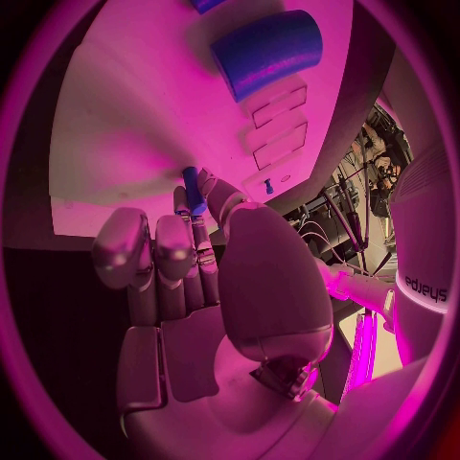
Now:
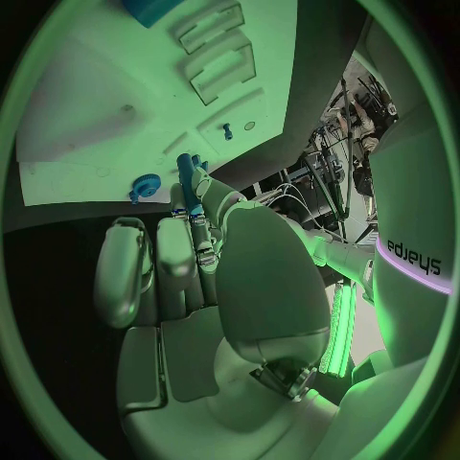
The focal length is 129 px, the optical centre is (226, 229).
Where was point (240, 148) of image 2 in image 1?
[273, 195]
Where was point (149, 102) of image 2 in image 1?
[207, 161]
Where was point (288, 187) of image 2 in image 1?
[307, 219]
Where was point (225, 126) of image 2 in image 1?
[266, 181]
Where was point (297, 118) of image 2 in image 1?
[323, 164]
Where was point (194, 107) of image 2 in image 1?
[245, 168]
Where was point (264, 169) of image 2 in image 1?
[288, 207]
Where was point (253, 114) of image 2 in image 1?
[290, 169]
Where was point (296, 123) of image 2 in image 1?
[322, 168]
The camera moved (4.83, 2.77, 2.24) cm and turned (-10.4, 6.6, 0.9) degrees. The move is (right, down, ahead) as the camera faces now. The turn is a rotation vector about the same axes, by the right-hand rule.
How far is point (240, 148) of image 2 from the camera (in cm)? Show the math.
Same point in image 1: (273, 195)
Lens distortion: too large to triangulate
Estimated depth ≈ 28.4 cm
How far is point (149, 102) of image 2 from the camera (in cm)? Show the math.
Same point in image 1: (207, 161)
Lens distortion: too large to triangulate
Estimated depth ≈ 10.1 cm
